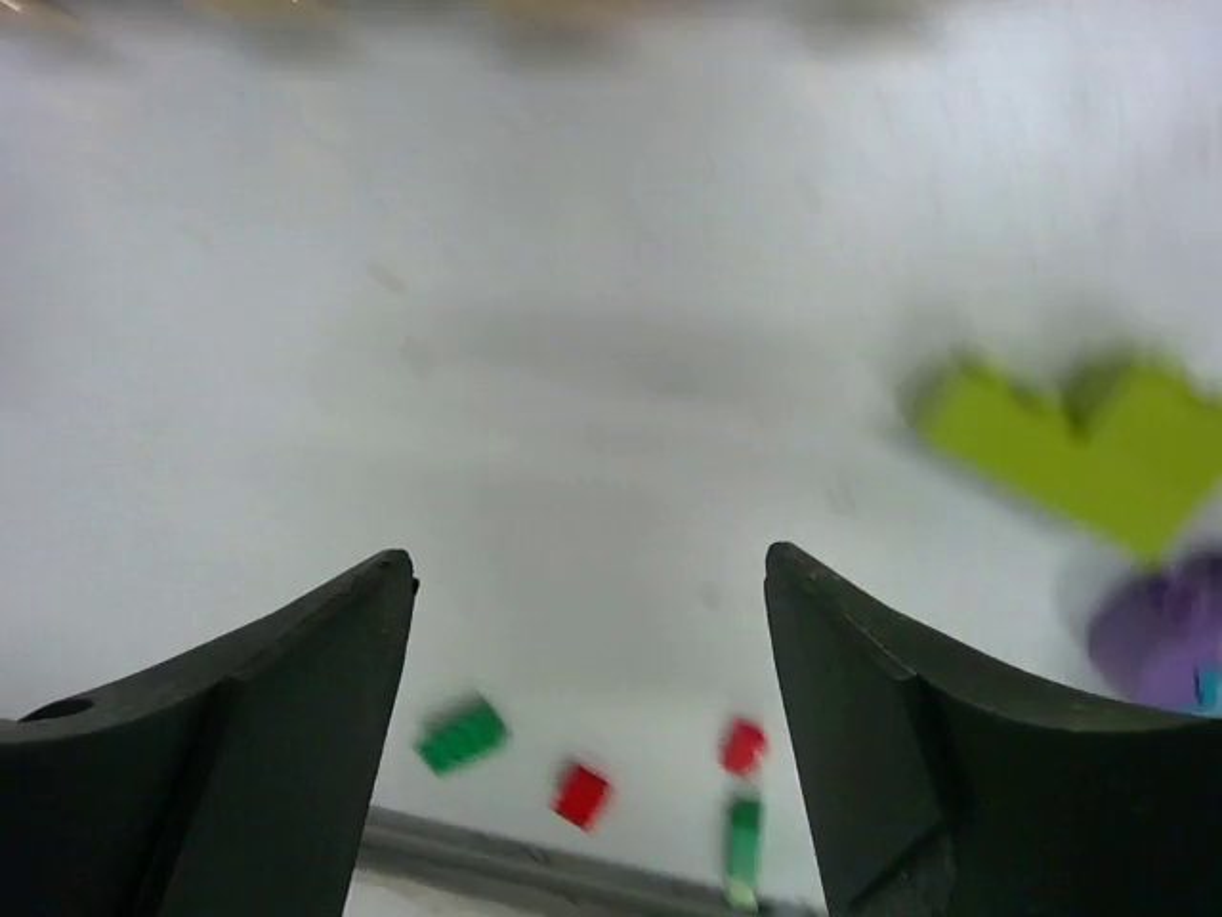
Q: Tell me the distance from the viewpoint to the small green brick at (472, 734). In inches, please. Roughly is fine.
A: 11 in.
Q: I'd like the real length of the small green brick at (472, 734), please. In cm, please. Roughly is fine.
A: 3 cm.
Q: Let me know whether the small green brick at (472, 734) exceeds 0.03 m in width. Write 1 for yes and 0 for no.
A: 0
